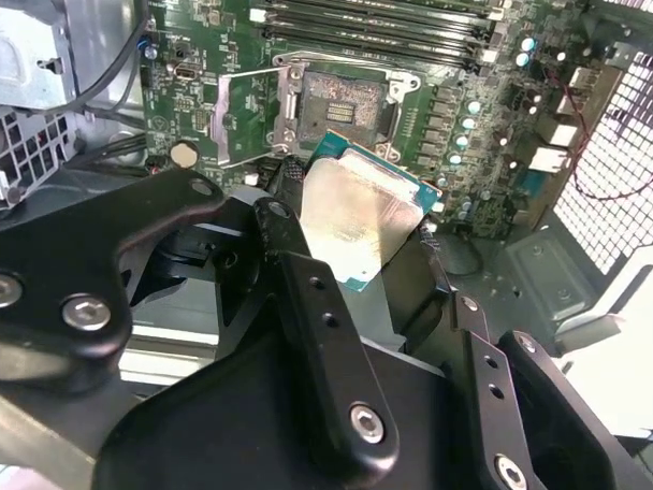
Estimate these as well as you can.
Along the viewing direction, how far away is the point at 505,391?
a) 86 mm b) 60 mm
a

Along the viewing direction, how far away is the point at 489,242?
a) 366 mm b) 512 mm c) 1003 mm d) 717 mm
a

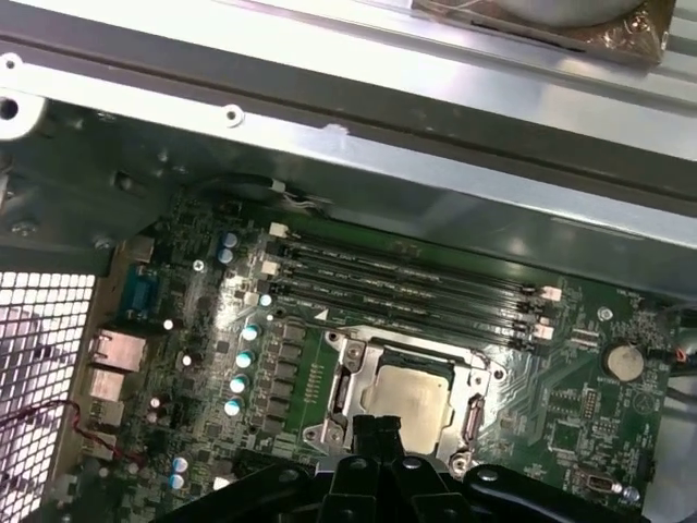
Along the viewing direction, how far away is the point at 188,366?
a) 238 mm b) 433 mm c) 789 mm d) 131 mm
a

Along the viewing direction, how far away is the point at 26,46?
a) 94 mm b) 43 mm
a

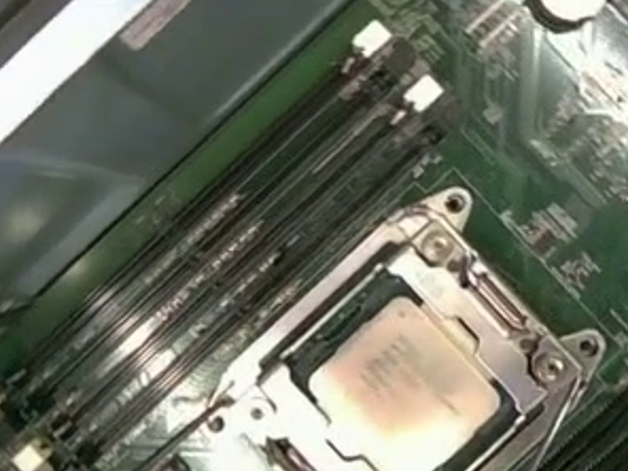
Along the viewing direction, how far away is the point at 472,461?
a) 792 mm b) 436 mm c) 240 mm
c

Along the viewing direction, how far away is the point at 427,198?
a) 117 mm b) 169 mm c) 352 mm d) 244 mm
d

